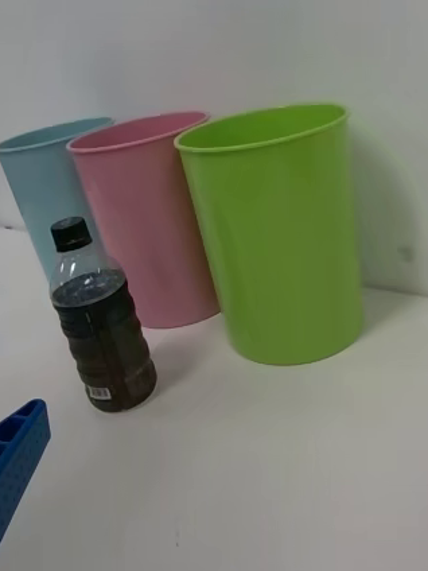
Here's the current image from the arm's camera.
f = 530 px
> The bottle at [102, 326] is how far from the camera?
About 18.5 inches.
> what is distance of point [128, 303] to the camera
About 19.1 inches.
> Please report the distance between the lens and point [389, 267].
About 23.3 inches.
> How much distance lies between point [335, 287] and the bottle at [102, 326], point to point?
About 8.4 inches.
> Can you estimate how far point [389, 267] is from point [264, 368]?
About 7.6 inches.
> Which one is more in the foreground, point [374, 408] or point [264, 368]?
Point [374, 408].
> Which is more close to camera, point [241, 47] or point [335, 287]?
Point [335, 287].
